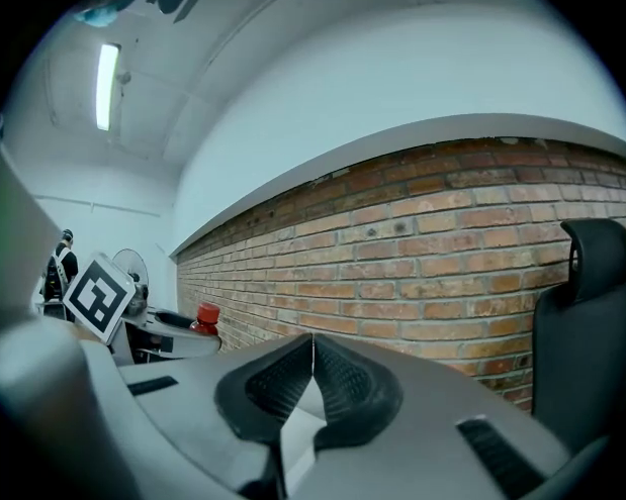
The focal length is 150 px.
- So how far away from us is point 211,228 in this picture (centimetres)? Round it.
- Depth: 99 centimetres.
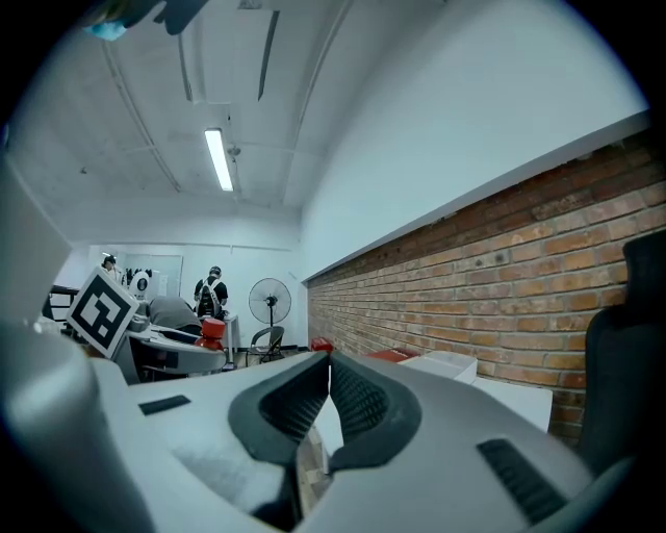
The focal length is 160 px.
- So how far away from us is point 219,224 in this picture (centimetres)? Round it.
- Depth: 281 centimetres.
